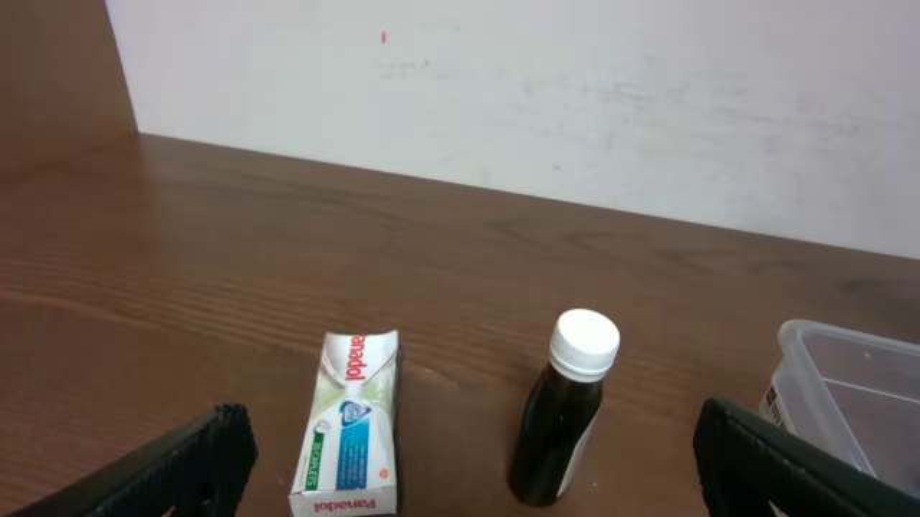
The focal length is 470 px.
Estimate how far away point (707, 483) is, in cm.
9.1
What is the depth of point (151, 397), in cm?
29.4
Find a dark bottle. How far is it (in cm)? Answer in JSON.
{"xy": [564, 402], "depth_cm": 22.0}
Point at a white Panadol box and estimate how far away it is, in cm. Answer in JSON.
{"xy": [347, 466], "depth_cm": 23.3}
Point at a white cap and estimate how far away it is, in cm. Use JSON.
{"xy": [585, 335], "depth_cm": 21.3}
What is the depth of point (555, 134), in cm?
58.8
